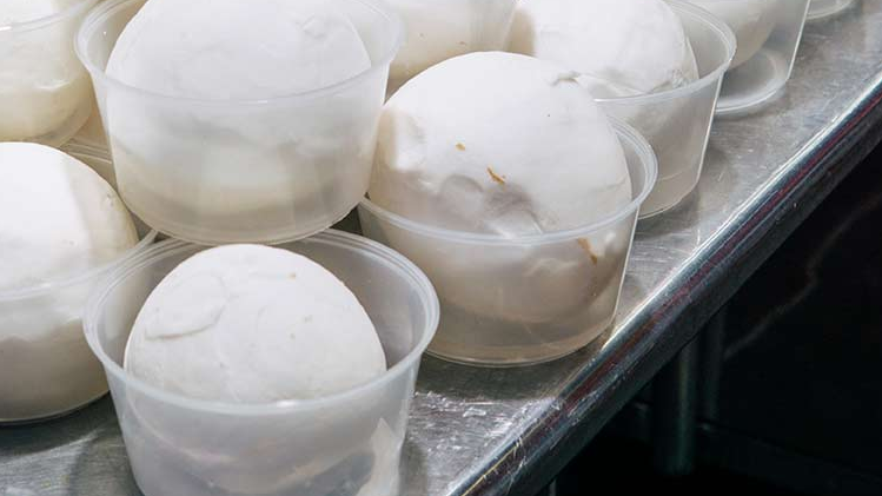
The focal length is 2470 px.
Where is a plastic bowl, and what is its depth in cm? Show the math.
Position in the image: (244, 137)
Opposite edges: (111, 144), (376, 130)
Apparent size = √((376 − 111)² + (144 − 130)²) = 265 px
Real size ≈ 12.5 cm
Depth = focal length × real size / apparent size = 2470 × 12.5 / 265 = 116.5 cm
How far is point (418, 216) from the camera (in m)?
1.21
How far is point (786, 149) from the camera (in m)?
1.37
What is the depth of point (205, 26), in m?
1.16
